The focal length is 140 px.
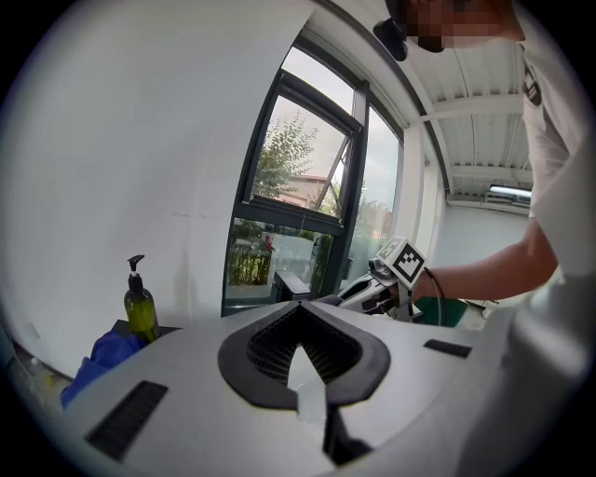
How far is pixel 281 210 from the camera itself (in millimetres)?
725

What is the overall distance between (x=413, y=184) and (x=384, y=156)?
466 millimetres

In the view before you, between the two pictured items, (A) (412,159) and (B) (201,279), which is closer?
(B) (201,279)

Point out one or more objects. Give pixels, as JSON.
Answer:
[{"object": "green soap bottle", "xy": [140, 307]}]

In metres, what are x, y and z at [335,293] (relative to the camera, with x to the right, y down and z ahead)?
(0.283, 0.454, 1.006)

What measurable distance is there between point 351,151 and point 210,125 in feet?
3.191

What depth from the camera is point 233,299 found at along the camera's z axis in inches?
32.08

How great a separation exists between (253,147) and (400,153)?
202.9cm

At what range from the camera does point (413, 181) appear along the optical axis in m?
1.229

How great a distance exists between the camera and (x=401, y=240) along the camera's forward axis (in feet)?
0.730

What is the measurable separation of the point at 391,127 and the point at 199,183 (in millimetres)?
2081

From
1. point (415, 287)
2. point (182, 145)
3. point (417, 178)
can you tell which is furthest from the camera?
point (417, 178)

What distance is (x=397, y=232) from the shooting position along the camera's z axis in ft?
4.420

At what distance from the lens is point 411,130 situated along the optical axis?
1.197m

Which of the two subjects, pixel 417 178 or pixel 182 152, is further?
pixel 417 178

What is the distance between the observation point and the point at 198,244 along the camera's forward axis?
0.332m

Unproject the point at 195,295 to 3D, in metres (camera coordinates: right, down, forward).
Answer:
(-0.302, 0.179, 0.337)

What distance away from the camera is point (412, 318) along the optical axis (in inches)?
8.32
